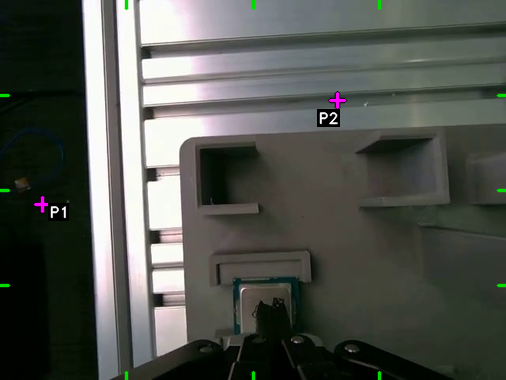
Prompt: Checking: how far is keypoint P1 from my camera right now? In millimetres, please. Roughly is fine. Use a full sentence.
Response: The range from the camera to keypoint P1 is 1058 mm.

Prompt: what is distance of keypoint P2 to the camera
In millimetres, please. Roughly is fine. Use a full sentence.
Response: In camera coordinates, keypoint P2 has a depth of 202 mm.

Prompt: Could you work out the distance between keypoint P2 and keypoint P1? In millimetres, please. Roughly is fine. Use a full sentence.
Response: The direct distance between keypoint P2 and keypoint P1 works out to 1160 mm.

